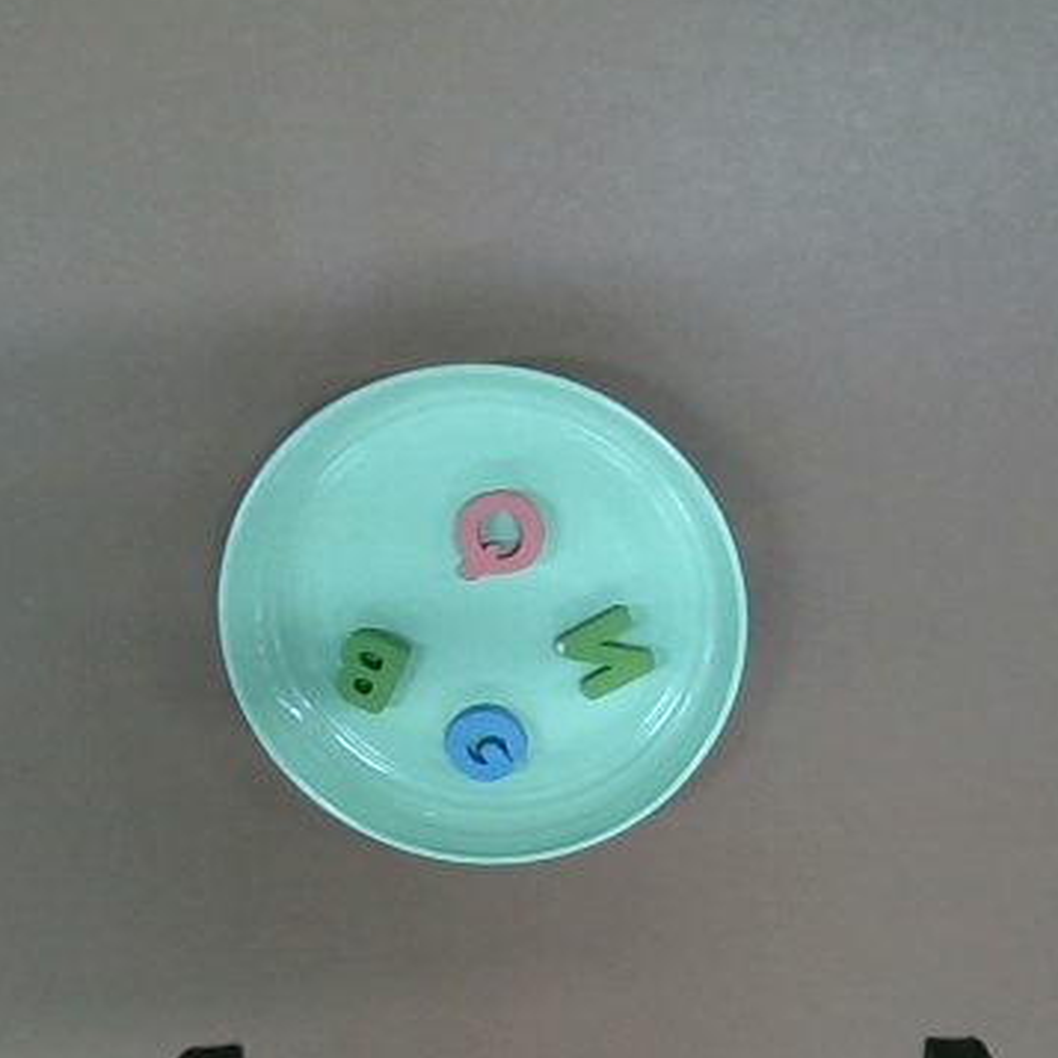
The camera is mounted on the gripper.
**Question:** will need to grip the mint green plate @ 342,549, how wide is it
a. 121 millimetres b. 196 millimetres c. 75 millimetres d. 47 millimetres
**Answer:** b

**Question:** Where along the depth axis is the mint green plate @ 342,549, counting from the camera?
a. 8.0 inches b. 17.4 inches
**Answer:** b

